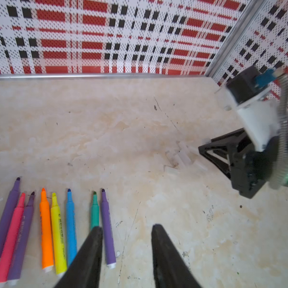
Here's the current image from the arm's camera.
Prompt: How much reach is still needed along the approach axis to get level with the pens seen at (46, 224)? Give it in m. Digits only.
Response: 0.118

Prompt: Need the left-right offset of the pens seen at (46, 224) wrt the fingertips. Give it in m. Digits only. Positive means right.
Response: -0.132

